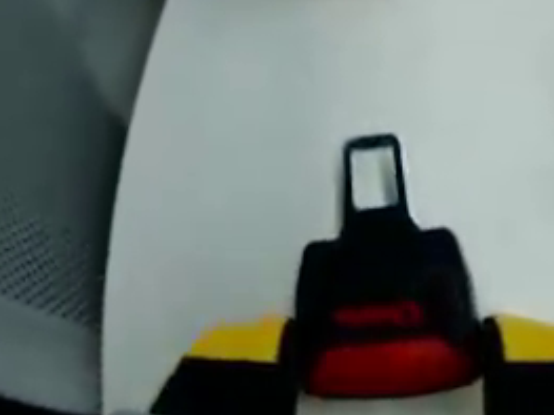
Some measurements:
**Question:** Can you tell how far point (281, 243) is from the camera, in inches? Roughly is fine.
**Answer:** Maybe 6 in.

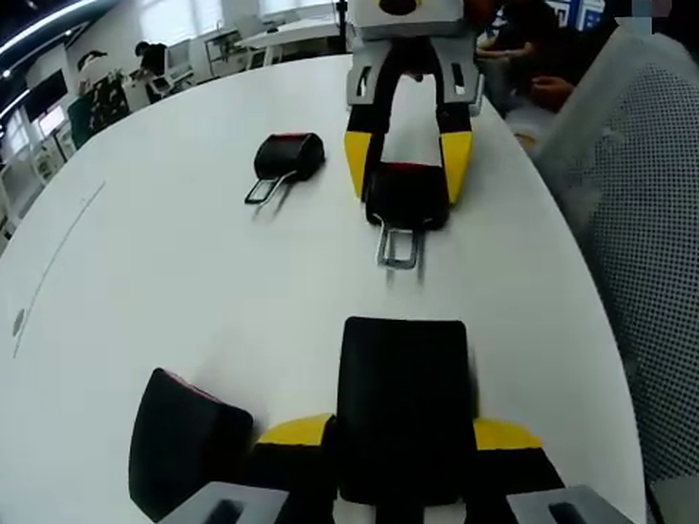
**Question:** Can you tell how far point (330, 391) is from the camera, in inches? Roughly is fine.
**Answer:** Maybe 5 in.

